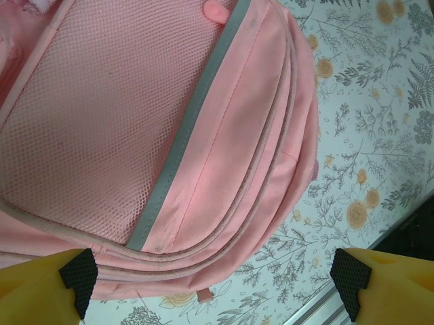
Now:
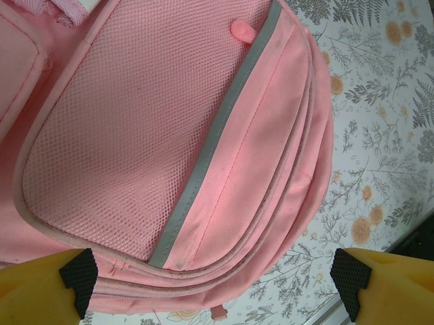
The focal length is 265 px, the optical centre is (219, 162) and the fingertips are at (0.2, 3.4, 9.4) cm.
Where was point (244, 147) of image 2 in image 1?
[223, 128]
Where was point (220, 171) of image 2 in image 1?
[198, 153]
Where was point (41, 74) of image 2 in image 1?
[6, 61]
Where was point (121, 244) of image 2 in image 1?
[98, 227]
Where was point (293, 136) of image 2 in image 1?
[272, 116]
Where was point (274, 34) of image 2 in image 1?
[249, 13]
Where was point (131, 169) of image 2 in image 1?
[106, 154]
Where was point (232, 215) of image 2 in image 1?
[212, 197]
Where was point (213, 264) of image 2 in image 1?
[194, 246]
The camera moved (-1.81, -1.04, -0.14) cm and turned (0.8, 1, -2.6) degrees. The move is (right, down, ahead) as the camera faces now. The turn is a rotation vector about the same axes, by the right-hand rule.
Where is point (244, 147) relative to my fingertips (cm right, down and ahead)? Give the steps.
In image 1: (223, 128)
Lens distortion: small
Without the rotation = (223, 128) rotated by (-0.8, -1, 2.6) degrees = (220, 132)
Disparity in x = 220 - 244 = -24 px
Pixels from centre = 220 - 219 = 1 px
Depth = (focal length * move right - pixels from centre * move ahead) / disparity = (265 * (-1.81) - 1 * (-0.14)) / (-24) = (-479.65 - (-0.14)) / (-24) = -479.51 / (-24) = 20.0 cm
Right of the camera = (x - centre x) * depth / focal length = (244 - 219) * 20.0 / 265 = 1.9 cm
Down from the camera = (y - centre y) * depth / focal length = (147 - 162) * 20.0 / 265 = -1.1 cm
From the fingertips = (right, down, depth) - fingertips = (1.9, -1.1, 20.0) - (0.2, 3.4, 9.4) = (1.7, -4.5, 10.6) cm
Between the fingers? no
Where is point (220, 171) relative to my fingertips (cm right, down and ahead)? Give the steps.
In image 1: (198, 153)
Lens distortion: small
Without the rotation = (198, 153) rotated by (-0.8, -1, 2.6) degrees = (194, 156)
Disparity in x = 194 - 220 = -26 px
Pixels from centre = 194 - 219 = -25 px
Depth = (focal length * move right - pixels from centre * move ahead) / disparity = (265 * (-1.81) - (-25) * (-0.14)) / (-26) = (-479.65 - 3.5) / (-26) = -483.15 / (-26) = 18.6 cm
Right of the camera = (x - centre x) * depth / focal length = (220 - 219) * 18.6 / 265 = 0.1 cm
Down from the camera = (y - centre y) * depth / focal length = (171 - 162) * 18.6 / 265 = 0.6 cm
From the fingertips = (right, down, depth) - fingertips = (0.1, 0.6, 18.6) - (0.2, 3.4, 9.4) = (-0.1, -2.8, 9.2) cm
Between the fingers? no
